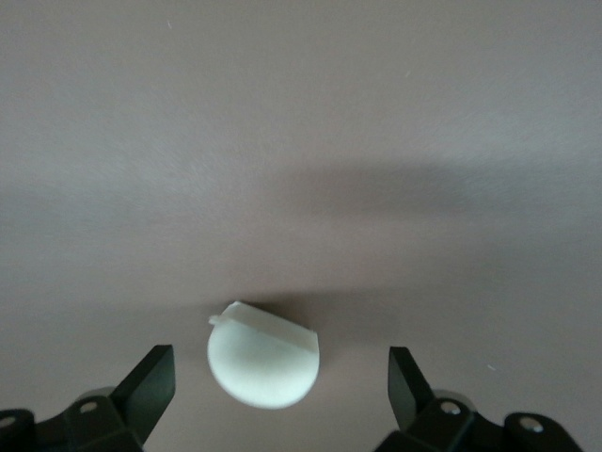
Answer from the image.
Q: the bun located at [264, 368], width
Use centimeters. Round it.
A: about 6 cm
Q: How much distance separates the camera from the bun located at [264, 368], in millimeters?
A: about 204 mm
